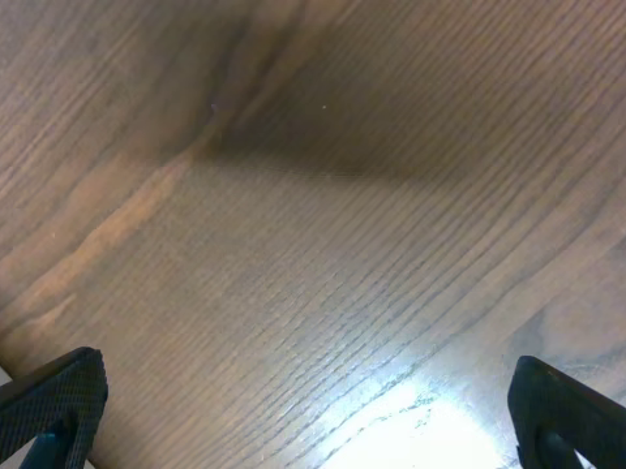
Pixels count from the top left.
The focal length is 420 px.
How far away does pixel 222,207 sit from the point where this was shot? Answer in inches. 9.3 inches
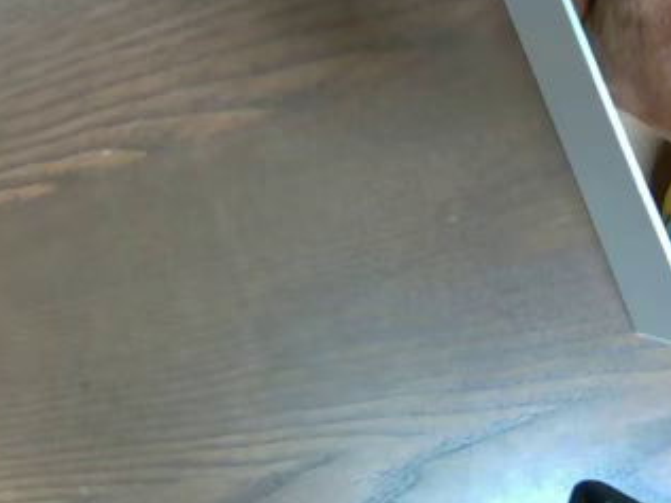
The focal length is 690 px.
How far away does pixel 113,487 sit from the point where this was shot? Answer in inches. 14.7 inches
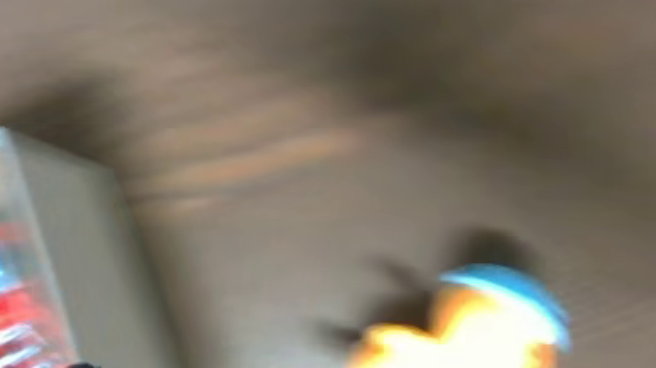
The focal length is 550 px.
How far away does pixel 350,51 sit from the point where this was shot? Answer in inches. 12.8 inches
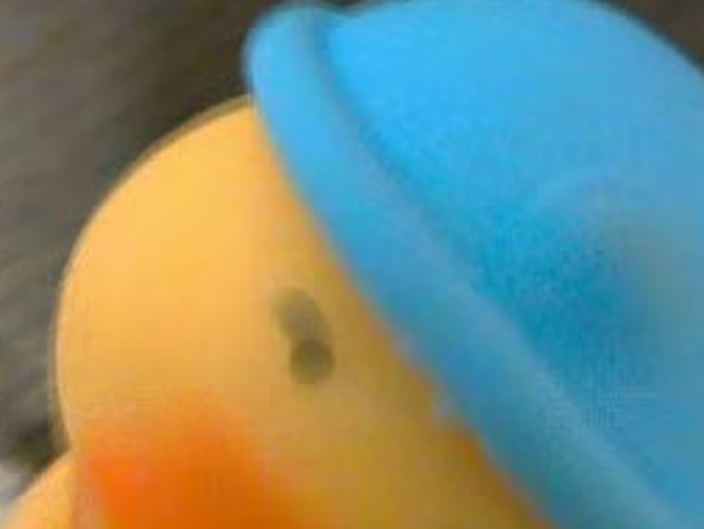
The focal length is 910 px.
How far away does pixel 435,179 sit from the point where this was shot? Answer in inches. 3.1 inches
